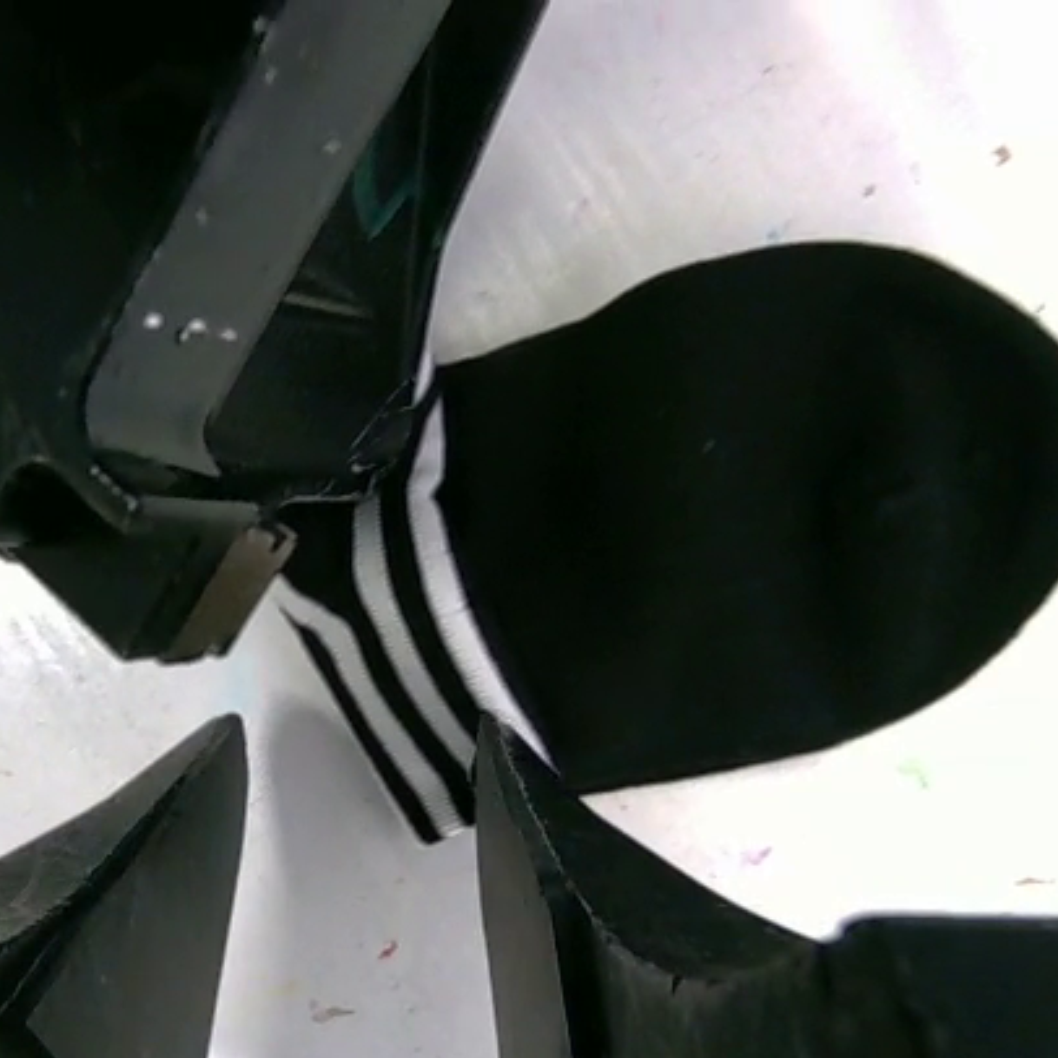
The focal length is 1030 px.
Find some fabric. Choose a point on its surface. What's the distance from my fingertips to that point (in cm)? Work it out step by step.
Where the fingertips would meet: pixel (357, 747), depth ≈ 14.9 cm
Fabric: pixel (712, 527), depth ≈ 16.6 cm
Ahead = object depth - fingertip depth = 16.6 - 14.9 = 1.7 cm
Right of the fingertips ≈ 5.7 cm
Down from the fingertips ≈ -3.3 cm
Distance = √(ahead² + right² + down²) = √(1.7² + 5.7² + (-3.3)²) = 6.8 cm
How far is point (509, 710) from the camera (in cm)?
15.6
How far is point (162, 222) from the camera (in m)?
0.048
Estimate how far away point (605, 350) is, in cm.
16.3
